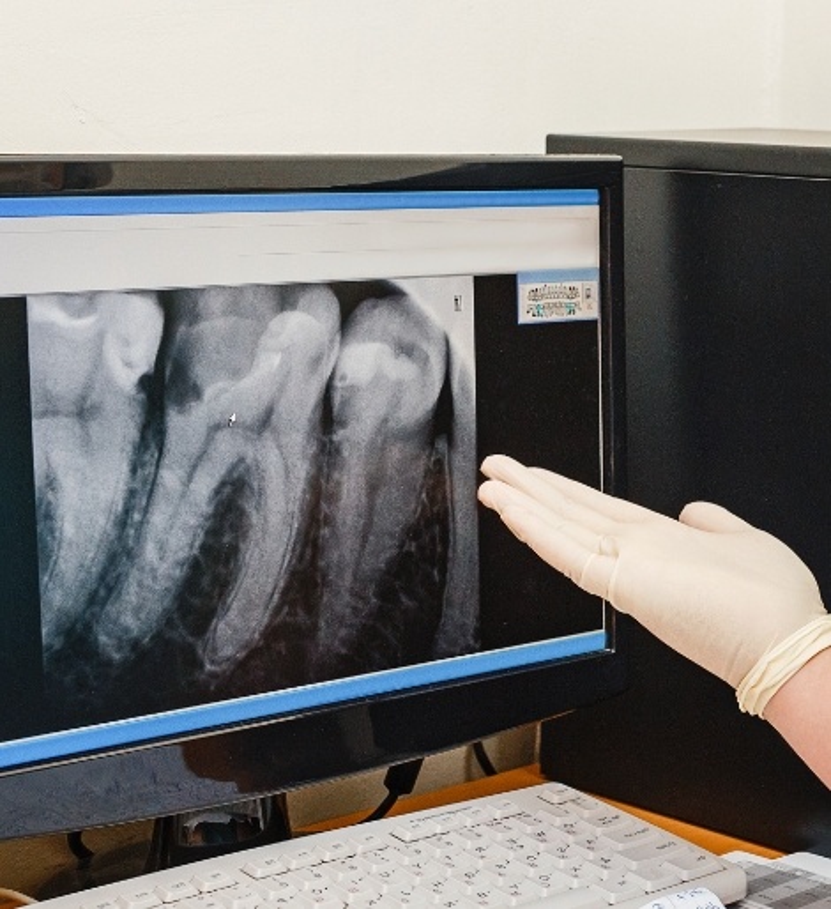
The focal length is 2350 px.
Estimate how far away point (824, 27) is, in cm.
146.6
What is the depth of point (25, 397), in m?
0.96
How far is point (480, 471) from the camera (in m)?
1.08
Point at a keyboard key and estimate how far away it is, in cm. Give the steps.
Location: (651, 851)
Edge pixels: (621, 858), (686, 844)
Size in the image = √((686 − 621)² + (858 − 844)²) = 66 px
Actual size ≈ 3.0 cm
Depth = focal length × actual size ÷ size in the image = 2350 × 3.0 ÷ 66 = 106.8 cm
